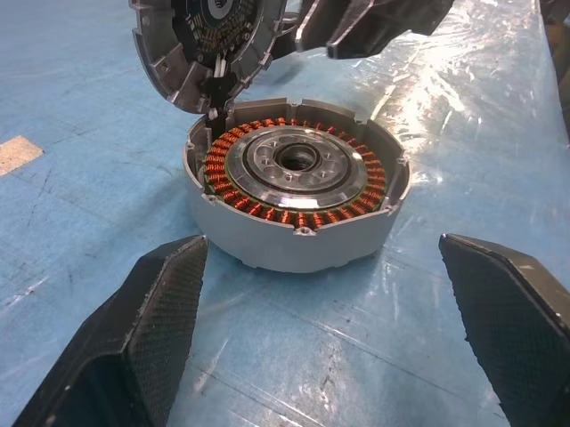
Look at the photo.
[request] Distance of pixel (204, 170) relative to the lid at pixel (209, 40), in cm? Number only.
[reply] 5.2
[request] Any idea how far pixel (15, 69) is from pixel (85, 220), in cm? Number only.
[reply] 17.7
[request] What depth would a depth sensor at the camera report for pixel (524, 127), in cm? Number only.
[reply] 25.2
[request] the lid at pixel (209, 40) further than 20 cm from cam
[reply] no
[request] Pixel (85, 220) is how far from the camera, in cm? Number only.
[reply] 15.0
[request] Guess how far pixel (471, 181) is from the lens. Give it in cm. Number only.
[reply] 19.7
